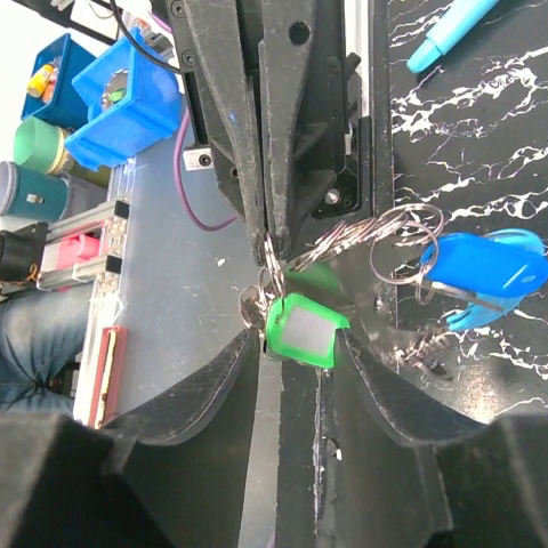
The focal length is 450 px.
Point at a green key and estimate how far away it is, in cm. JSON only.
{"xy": [301, 328], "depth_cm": 14.1}
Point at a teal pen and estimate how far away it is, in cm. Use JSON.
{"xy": [453, 34], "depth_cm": 49.6}
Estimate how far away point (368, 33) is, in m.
0.600
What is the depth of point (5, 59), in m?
2.180
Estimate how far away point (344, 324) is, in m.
0.143
